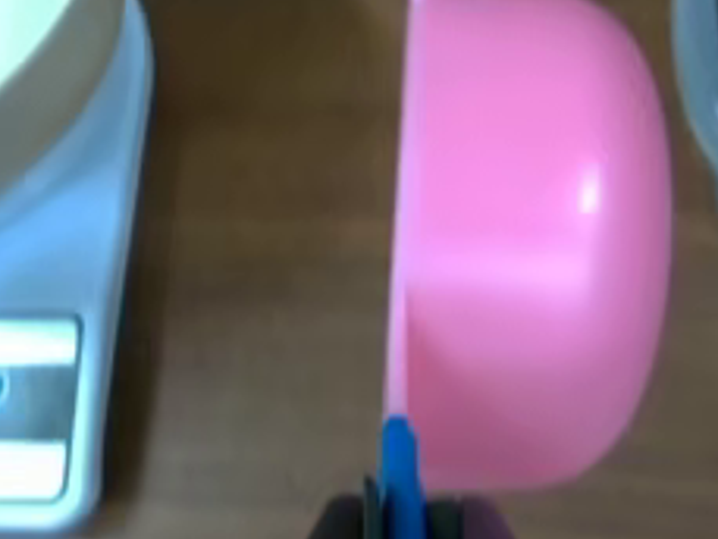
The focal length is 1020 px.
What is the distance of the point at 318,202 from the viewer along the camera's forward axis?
1.125 ft

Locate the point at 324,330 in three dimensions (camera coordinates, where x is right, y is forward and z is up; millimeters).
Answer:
(-10, 327, -19)

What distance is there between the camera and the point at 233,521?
1.019ft

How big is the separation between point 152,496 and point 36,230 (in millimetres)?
90

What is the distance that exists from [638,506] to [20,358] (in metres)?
0.187

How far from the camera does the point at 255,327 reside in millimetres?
330

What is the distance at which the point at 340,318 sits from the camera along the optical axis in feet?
1.075

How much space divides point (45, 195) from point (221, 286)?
62mm

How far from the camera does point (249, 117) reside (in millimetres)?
357

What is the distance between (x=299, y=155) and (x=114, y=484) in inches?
4.76

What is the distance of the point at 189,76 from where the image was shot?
366 mm

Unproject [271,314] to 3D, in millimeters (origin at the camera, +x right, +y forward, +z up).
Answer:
(-27, 331, -14)

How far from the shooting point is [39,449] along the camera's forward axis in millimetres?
306

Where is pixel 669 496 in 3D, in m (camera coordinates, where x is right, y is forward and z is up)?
(0.090, 0.296, -0.065)

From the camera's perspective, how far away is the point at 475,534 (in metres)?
0.084

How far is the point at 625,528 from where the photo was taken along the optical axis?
0.295 meters
